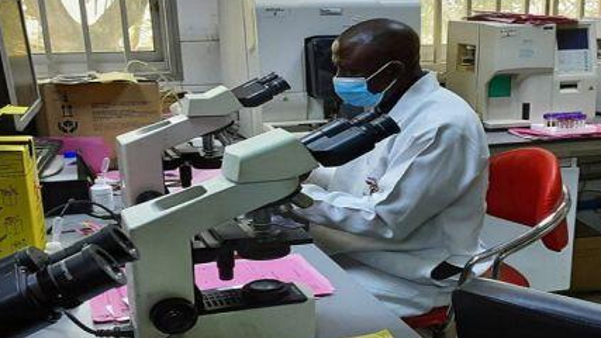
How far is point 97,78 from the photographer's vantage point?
2569 mm

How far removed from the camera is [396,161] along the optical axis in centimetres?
176

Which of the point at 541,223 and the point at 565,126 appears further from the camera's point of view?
the point at 565,126

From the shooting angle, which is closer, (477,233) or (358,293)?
(358,293)

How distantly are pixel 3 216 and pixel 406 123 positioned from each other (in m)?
0.94

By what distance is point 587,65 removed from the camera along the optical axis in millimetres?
2916

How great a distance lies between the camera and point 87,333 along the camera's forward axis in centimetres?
122

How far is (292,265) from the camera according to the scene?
59.8 inches

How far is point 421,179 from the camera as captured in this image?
1676 millimetres

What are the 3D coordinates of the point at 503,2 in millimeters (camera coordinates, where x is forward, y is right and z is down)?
(3353, 966, -795)

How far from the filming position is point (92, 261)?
0.82m

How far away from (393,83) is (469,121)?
28 centimetres

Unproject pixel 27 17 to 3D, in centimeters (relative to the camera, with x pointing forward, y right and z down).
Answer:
(296, -106, -59)

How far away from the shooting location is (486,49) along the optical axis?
277 centimetres

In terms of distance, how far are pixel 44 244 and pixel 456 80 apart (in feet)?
6.30

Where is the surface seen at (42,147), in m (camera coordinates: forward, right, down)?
(2.21, -0.75, -0.06)

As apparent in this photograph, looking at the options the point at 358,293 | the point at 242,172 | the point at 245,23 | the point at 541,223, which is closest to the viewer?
the point at 242,172

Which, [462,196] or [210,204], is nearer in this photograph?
[210,204]

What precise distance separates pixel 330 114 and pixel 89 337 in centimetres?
159

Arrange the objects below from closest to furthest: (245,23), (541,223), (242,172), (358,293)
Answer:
(242,172), (358,293), (541,223), (245,23)

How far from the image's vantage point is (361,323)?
1.23 meters

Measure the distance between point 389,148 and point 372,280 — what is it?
1.11 ft

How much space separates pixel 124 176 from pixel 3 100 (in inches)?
18.5
